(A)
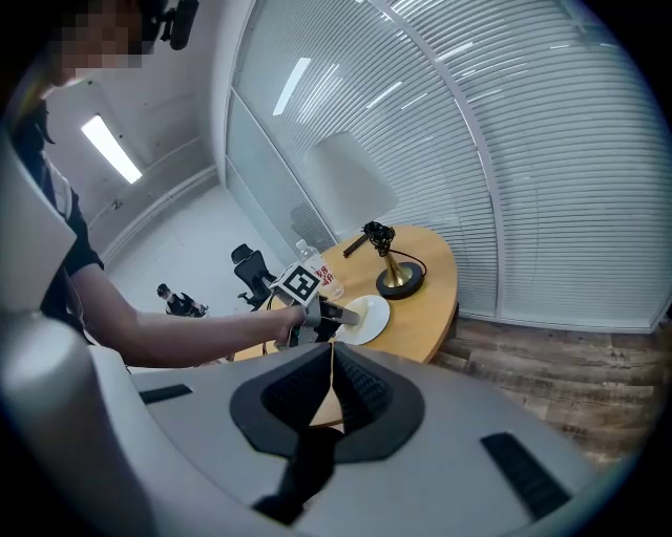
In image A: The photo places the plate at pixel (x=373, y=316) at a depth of 37.2 cm.
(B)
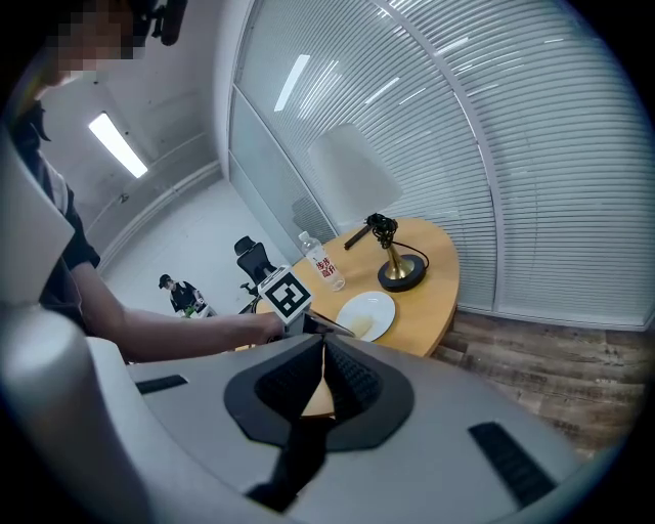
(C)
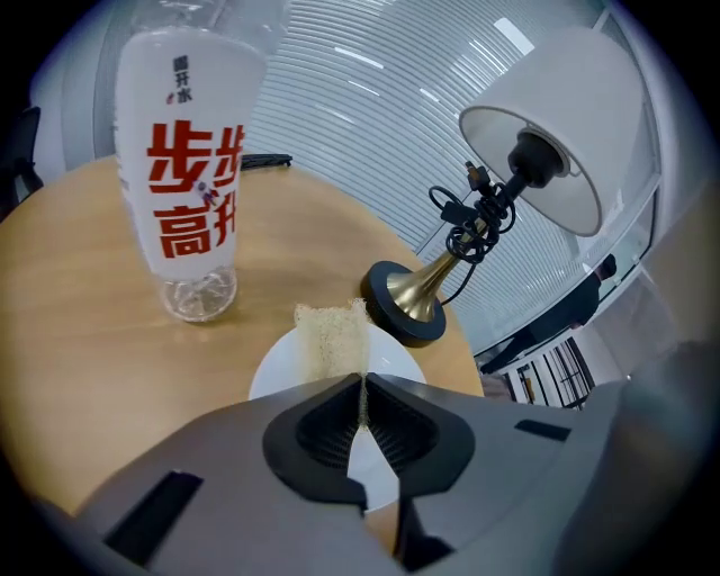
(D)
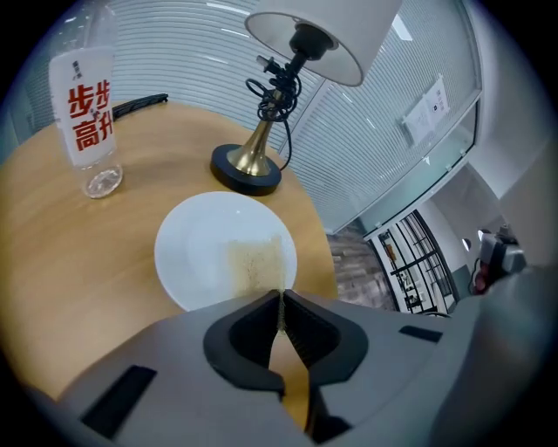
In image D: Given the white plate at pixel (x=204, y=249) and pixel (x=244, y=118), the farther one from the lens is pixel (x=244, y=118).
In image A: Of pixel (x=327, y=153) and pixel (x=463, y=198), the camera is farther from pixel (x=463, y=198).
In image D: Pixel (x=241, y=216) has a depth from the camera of 16.9 cm.
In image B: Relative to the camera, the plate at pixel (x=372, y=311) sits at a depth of 35.8 cm.
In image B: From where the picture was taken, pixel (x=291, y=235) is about 221.1 cm away.
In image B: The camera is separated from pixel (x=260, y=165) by 148.0 cm.
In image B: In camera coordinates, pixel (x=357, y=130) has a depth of 23.8 cm.
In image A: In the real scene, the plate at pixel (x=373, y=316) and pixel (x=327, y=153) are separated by 36.1 cm, point to point.
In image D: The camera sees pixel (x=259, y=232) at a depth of 16.9 cm.
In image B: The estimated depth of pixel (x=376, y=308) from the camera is 35.7 cm.
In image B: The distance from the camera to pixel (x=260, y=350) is 7.2 cm.
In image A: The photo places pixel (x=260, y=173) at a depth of 145.3 cm.
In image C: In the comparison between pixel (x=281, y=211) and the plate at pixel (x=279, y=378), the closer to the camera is the plate at pixel (x=279, y=378).
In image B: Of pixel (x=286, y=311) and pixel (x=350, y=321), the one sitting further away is pixel (x=350, y=321).
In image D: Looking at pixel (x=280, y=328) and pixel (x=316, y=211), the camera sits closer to pixel (x=280, y=328).
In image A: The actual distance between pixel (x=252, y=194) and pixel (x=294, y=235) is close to 91.5 cm.
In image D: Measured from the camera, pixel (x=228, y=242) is 14.3 cm away.
